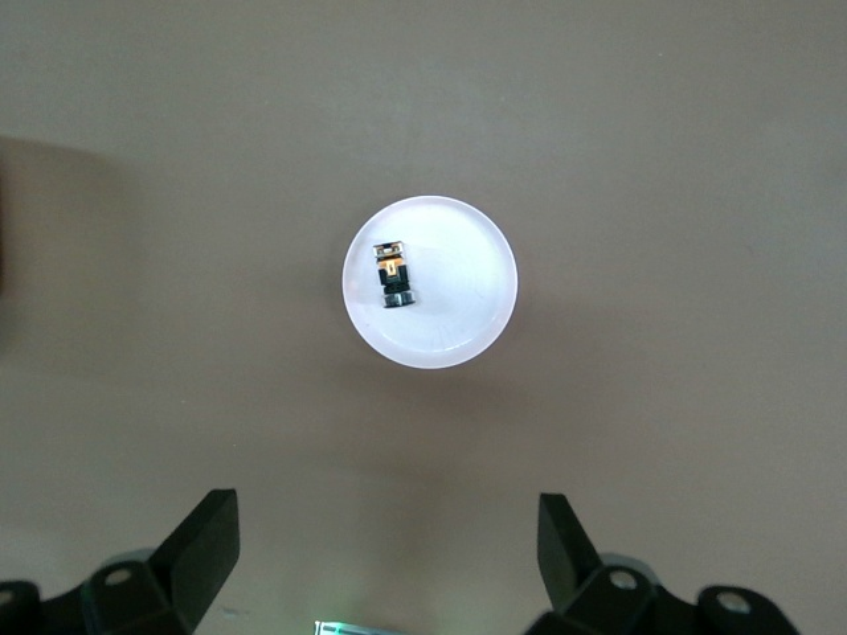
> how far r the fingers from the white plate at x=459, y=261
(in inches) Round it. Tell me briefly.
16 inches from the fingertips.
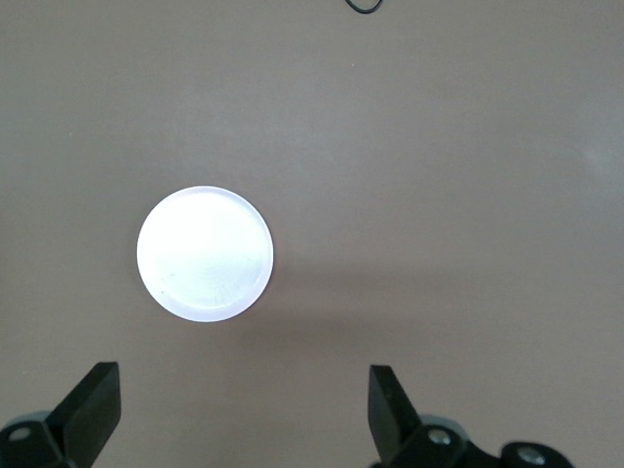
> how far r the fingers from the white plate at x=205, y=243
(in inches) Round it. Tell me briefly.
17 inches from the fingertips.
